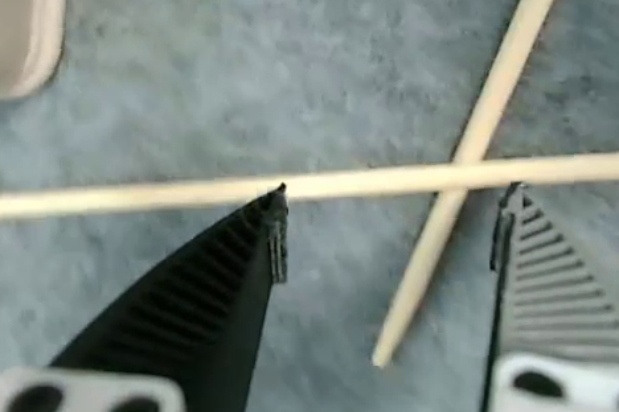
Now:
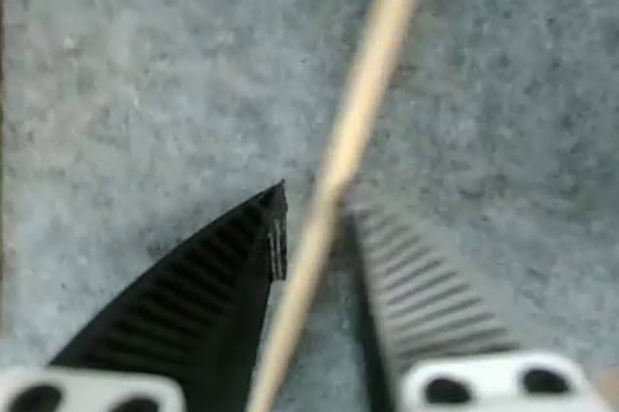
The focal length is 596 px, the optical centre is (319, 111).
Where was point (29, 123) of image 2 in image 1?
[109, 27]
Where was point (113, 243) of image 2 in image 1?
[180, 152]
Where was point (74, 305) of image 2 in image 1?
[133, 213]
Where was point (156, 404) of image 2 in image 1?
on the gripper
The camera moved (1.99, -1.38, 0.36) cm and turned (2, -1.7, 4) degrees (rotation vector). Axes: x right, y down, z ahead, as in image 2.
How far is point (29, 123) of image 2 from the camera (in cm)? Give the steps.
In image 1: (109, 27)
Lens distortion: small
Corrected for the turn = (109, 27) rotated by (-2, 1.7, -4) degrees = (125, 63)
Parallax in x = 125 - 29 = 96 px
Pixels from centre = 125 - 319 = -194 px
Depth = (focal length * move right - pixels from centre * move ahead) / parallax = (596 * 1.99 - (-194) * 0.36) / 96 = (1186.04 - (-69.84)) / 96 = 1255.88 / 96 = 13.1 cm
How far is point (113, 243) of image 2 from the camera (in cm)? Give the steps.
In image 1: (180, 152)
Lens distortion: small
Corrected for the turn = (180, 152) rotated by (-2, 1.7, -4) degrees = (202, 182)
Parallax in x = 202 - 113 = 89 px
Pixels from centre = 202 - 319 = -117 px
Depth = (focal length * move right - pixels from centre * move ahead) / parallax = (596 * 1.99 - (-117) * 0.36) / 89 = (1186.04 - (-42.12)) / 89 = 1228.16 / 89 = 13.8 cm
